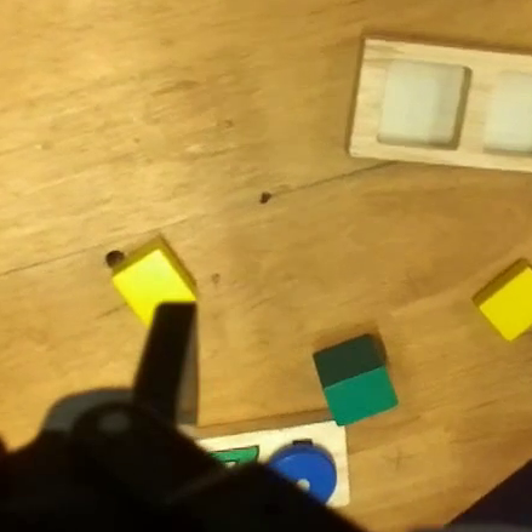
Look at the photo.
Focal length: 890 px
Which direction, left or right in the image, do you nudge the green block @ <352, 362> to move it farther from the yellow block @ <153, 281>?
Right
If the yellow block @ <153, 281> tows the green block @ <352, 362> behind it, which way is the pair heading in the image, right or left?
Left
